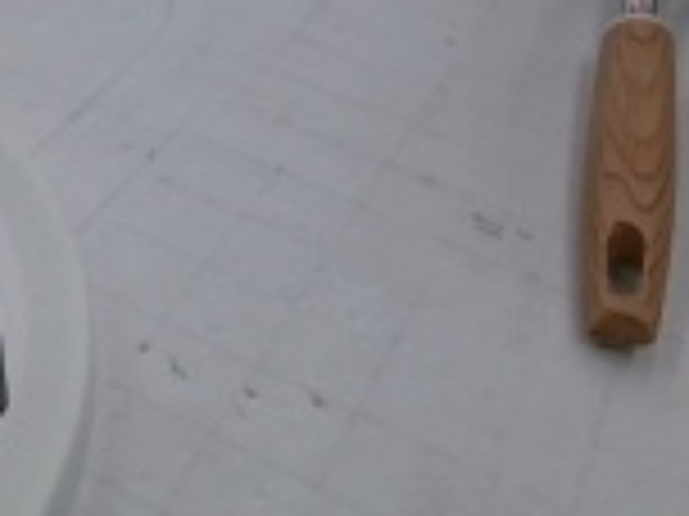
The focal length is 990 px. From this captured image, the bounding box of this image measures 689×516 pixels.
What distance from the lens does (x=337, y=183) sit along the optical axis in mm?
259

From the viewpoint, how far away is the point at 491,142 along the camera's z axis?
282mm

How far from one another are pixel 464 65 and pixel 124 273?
136 mm

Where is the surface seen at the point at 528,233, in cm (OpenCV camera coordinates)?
(4.7, -0.7, 25.8)

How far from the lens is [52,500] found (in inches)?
6.88

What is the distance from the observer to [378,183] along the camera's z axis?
26.2cm

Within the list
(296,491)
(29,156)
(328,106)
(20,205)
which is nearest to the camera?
(296,491)

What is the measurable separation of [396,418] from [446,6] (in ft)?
0.554

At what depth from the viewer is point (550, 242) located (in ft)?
0.843

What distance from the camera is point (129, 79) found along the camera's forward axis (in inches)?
10.80

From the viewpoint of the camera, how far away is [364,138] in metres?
0.274

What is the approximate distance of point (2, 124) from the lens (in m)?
0.253

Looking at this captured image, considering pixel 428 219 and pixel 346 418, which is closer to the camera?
pixel 346 418

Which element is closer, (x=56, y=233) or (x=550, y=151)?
(x=56, y=233)

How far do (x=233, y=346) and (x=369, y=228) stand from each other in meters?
0.052

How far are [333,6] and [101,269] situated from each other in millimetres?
136

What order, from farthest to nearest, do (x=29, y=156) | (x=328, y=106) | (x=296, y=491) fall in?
(x=328, y=106) → (x=29, y=156) → (x=296, y=491)

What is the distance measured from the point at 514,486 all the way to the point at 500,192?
0.297 ft

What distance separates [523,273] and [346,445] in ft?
0.232

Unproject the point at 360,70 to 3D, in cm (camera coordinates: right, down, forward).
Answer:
(0.5, -5.7, 29.6)

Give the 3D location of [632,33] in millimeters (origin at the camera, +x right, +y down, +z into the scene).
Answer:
(87, -68, 297)

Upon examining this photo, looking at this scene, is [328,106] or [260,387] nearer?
[260,387]

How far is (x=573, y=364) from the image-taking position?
0.230 meters
